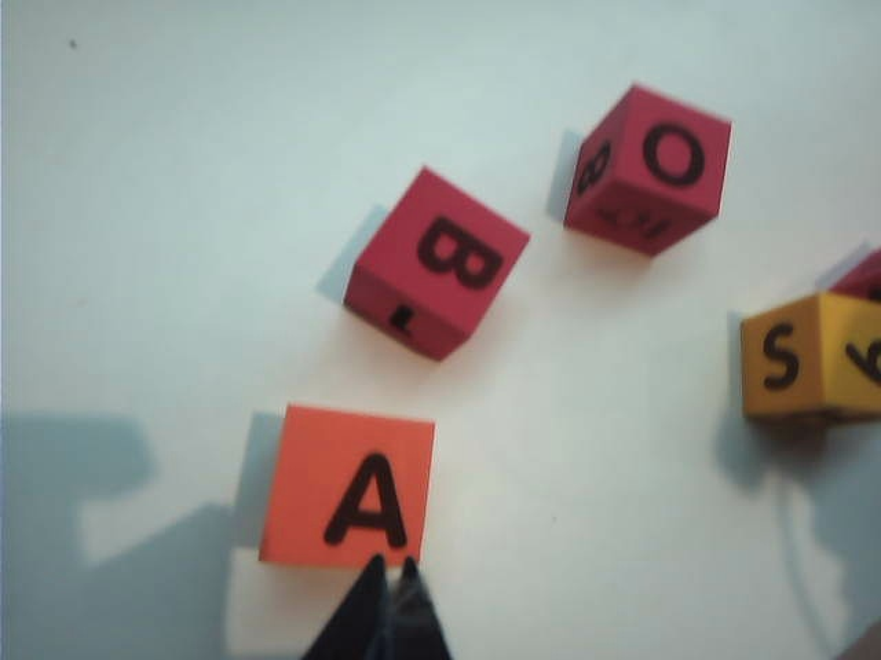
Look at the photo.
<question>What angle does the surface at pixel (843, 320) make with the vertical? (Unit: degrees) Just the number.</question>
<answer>89</answer>
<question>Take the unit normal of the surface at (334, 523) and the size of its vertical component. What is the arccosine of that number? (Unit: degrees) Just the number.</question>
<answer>1</answer>
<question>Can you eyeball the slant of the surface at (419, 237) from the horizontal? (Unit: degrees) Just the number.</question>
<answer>1</answer>
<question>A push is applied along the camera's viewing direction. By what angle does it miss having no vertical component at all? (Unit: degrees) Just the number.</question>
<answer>71</answer>
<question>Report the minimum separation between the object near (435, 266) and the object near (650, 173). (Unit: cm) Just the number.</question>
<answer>4.7</answer>
